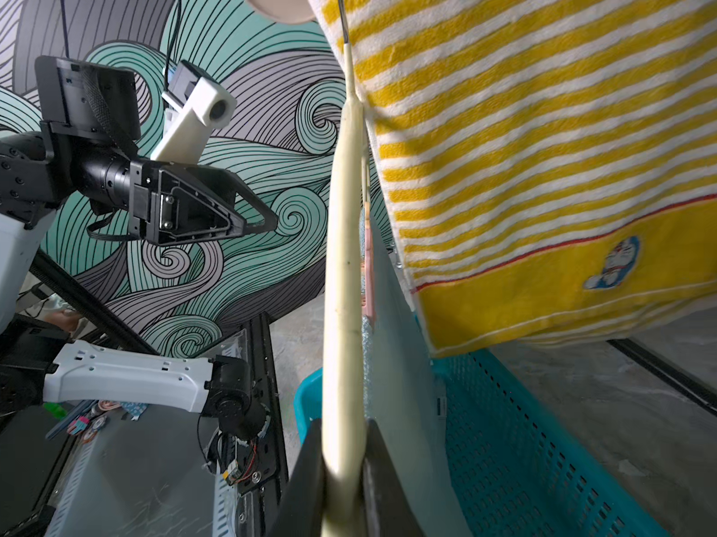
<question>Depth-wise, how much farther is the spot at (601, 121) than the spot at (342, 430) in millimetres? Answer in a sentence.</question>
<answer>The range offset of the spot at (601, 121) beyond the spot at (342, 430) is 122 millimeters.</answer>
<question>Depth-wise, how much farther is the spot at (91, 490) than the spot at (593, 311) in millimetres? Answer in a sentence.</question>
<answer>The range offset of the spot at (91, 490) beyond the spot at (593, 311) is 280 millimeters.</answer>
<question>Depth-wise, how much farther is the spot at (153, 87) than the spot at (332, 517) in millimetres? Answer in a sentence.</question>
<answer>The range offset of the spot at (153, 87) beyond the spot at (332, 517) is 433 millimeters.</answer>
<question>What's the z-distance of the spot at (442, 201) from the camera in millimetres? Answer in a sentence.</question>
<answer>The spot at (442, 201) lies at roughly 217 millimeters from the camera.</answer>
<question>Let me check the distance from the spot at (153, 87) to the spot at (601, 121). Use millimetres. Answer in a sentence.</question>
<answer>The Euclidean distance from the spot at (153, 87) to the spot at (601, 121) measures 632 millimeters.</answer>
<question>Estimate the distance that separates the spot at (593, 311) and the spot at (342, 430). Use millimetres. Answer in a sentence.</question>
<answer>A string stretched from the spot at (593, 311) to the spot at (342, 430) would measure 303 millimeters.</answer>
